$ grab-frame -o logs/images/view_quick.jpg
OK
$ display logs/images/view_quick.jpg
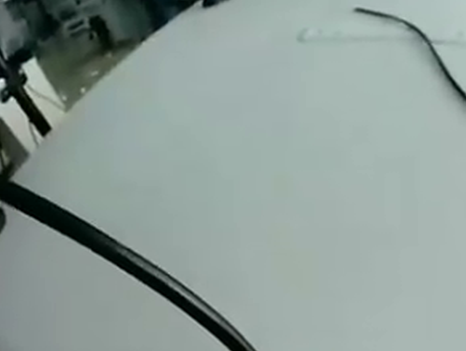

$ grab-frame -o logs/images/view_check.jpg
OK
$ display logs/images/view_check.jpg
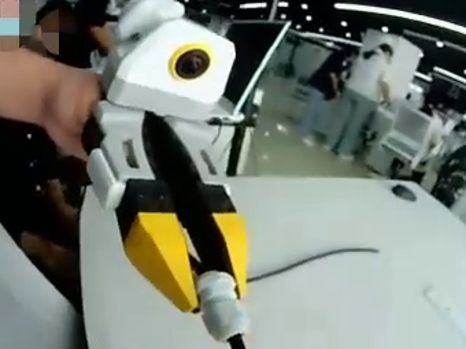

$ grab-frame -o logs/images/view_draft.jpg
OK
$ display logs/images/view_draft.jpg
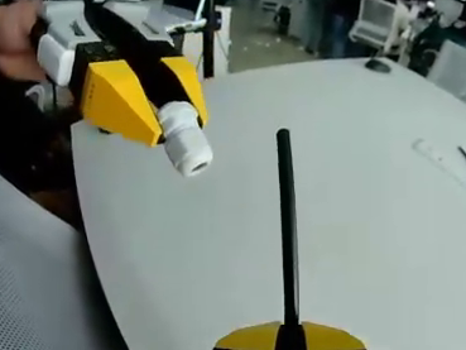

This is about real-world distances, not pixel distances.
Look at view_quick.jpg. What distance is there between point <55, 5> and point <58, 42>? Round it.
That's roughly 2ft.

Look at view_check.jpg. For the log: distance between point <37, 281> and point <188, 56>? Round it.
Around 1ft, point to point.

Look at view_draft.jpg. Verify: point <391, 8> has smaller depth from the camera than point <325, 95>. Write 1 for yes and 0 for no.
0

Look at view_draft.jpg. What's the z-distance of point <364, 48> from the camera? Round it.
Around 8ft.

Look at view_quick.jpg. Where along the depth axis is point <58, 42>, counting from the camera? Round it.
About 14ft.

